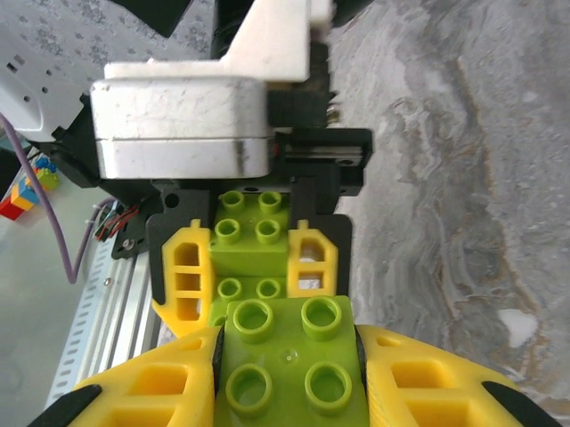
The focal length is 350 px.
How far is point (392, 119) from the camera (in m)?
0.328
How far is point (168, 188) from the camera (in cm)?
14.3
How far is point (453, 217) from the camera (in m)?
0.248
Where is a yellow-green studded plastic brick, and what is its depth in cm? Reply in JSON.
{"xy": [291, 368], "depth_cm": 7.5}
